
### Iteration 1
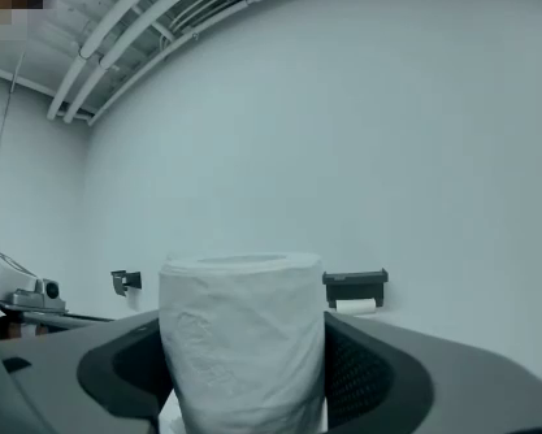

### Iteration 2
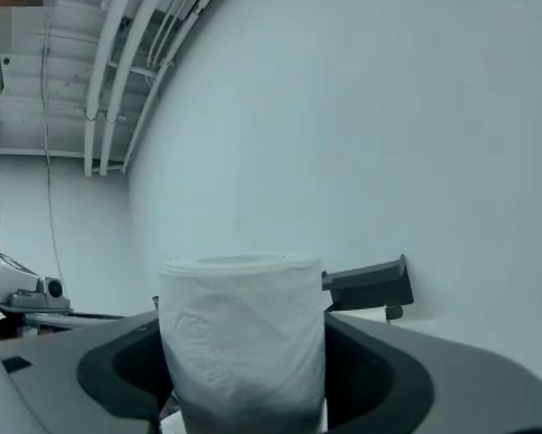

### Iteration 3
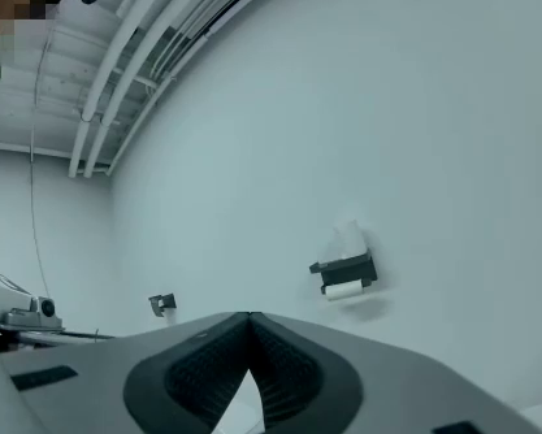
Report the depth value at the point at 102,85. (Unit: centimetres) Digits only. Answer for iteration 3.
96.6
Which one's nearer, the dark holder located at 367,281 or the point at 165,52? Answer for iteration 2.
dark holder located at 367,281
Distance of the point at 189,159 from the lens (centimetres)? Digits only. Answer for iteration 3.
109.0
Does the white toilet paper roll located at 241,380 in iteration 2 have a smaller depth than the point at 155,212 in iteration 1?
Yes.
